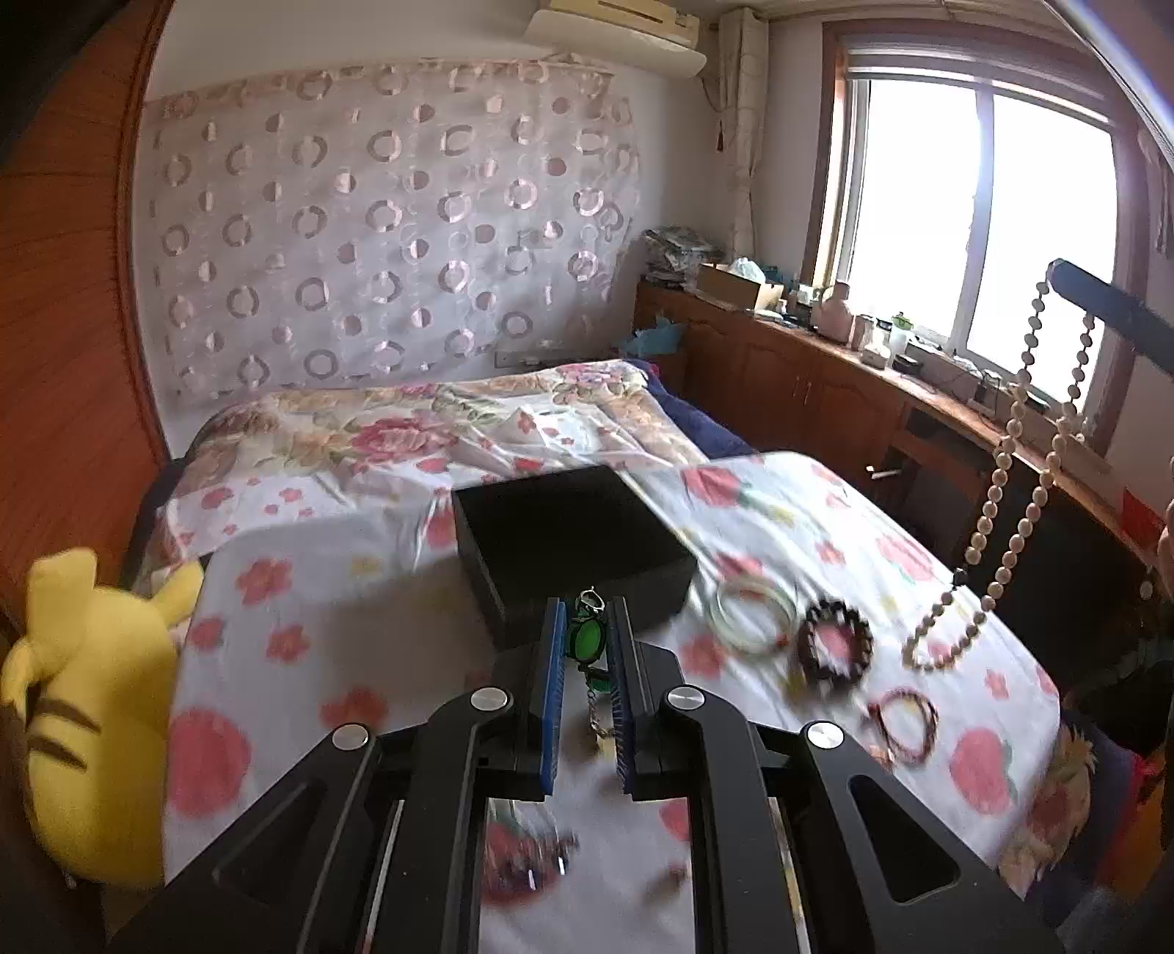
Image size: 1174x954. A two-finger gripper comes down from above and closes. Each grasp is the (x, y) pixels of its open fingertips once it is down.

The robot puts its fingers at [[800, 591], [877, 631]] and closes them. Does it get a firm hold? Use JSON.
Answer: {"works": false, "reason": "slips"}

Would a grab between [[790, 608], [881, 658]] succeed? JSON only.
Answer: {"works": true}

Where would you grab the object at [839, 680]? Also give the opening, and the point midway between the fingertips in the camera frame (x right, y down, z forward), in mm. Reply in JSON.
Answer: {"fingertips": [[785, 624], [879, 663]], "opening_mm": 85, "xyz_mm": [183, 107, 286]}

